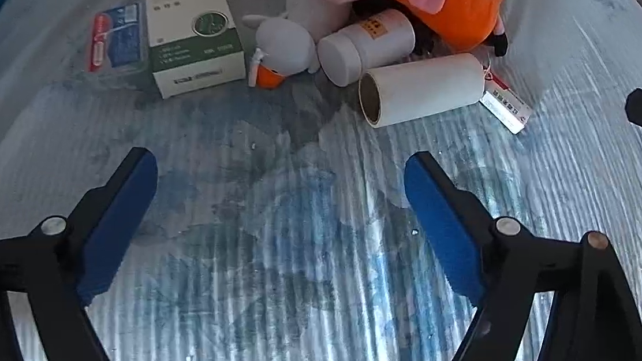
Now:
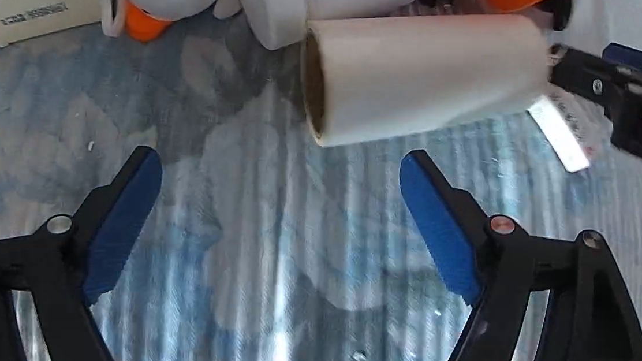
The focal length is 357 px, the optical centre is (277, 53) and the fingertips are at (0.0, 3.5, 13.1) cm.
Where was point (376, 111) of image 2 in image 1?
[400, 107]
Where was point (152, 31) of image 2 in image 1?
[275, 82]
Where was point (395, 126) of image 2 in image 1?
[410, 114]
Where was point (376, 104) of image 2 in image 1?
[400, 104]
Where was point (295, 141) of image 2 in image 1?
[362, 129]
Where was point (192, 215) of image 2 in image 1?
[320, 169]
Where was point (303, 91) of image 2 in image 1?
[362, 105]
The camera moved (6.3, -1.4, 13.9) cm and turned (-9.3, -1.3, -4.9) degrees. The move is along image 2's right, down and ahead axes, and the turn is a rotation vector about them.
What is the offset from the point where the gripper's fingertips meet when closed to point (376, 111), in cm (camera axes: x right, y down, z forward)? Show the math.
In image 1: (400, 107)
Lens distortion: small
With the camera's turn undone = (400, 107) rotated by (9.3, 1.3, 4.9) degrees = (405, 59)
Disparity in y = 59 - 111 = -52 px
Pixels from centre = 59 - 53 = 6 px
Depth = (focal length · move down - pixels from centre · move ahead) / disparity = (357 · (-1.4) - 6 · 13.9) / (-52) = (-499.8 - 83.4) / (-52) = -583.2 / (-52) = 11.2 cm
Right of the camera = (x - centre x) · depth / focal length = (376 - 277) · 11.2 / 357 = 3.1 cm
Down from the camera = (y - centre y) · depth / focal length = (111 - 53) · 11.2 / 357 = 1.8 cm
From the fingertips = (right, down, depth) - fingertips = (3.1, 1.8, 11.2) - (0.0, 3.5, 13.1) = (3.1, -1.7, -1.9) cm
Between the fingers? no
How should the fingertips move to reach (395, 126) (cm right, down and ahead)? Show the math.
In image 1: (410, 114)
Lens distortion: small
With the camera's turn undone = (410, 114) rotated by (9.3, 1.3, 4.9) degrees = (414, 67)
Disparity in y = 67 - 126 = -59 px
Pixels from centre = 67 - 53 = 14 px
Depth = (focal length · move down - pixels from centre · move ahead) / disparity = (357 · (-1.4) - 14 · 13.9) / (-59) = (-499.8 - 194.6) / (-59) = -694.4 / (-59) = 11.8 cm
Right of the camera ≈ 4.1 cm
Down from the camera ≈ 2.5 cm
From the fingertips = (right, down, depth) - fingertips = (4.1, 2.5, 11.8) - (0.0, 3.5, 13.1) = (4.1, -1.0, -1.3) cm
Between the fingers? maybe
